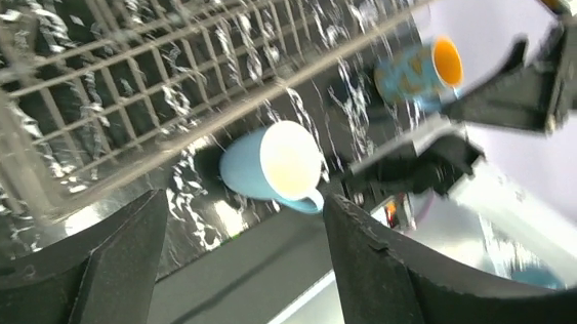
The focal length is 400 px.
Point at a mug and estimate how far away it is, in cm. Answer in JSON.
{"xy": [286, 163], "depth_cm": 46.6}
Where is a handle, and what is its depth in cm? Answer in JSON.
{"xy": [312, 204], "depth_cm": 47.3}
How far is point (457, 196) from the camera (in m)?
0.547
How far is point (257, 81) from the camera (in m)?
0.550
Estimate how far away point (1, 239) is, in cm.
35.7
